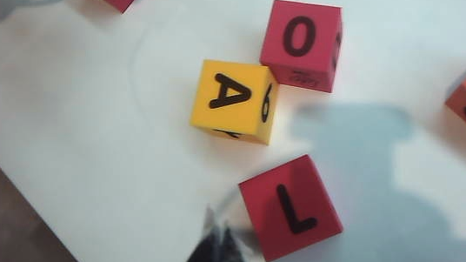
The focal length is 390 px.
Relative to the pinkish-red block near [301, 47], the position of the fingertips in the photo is lower.
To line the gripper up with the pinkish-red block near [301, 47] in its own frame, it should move 36mm to the right and 43mm down.
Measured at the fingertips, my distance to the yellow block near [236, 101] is 183mm.
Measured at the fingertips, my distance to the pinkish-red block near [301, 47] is 198mm.
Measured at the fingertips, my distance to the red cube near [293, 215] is 160mm.
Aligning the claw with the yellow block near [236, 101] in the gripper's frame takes 9mm to the left and 74mm down.
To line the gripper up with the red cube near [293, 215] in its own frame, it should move 29mm to the right and 117mm down.
